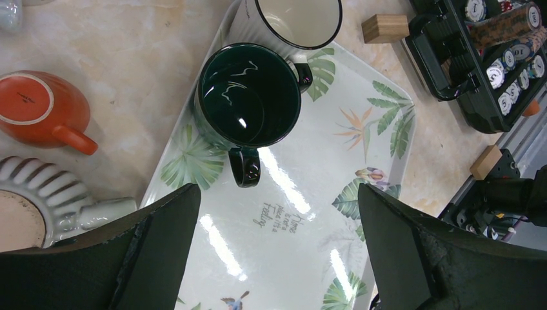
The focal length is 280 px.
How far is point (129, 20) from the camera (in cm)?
27.9
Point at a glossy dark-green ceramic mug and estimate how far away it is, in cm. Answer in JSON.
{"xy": [248, 99], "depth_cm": 31.1}
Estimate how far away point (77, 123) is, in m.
0.239
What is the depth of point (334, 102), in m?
0.371
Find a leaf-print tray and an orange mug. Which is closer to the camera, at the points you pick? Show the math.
Leaf-print tray: pixel (278, 258), depth ≈ 32.7 cm
Orange mug: pixel (44, 106), depth ≈ 20.5 cm
Compare the depths: 20.5 < 32.7
Closer: orange mug
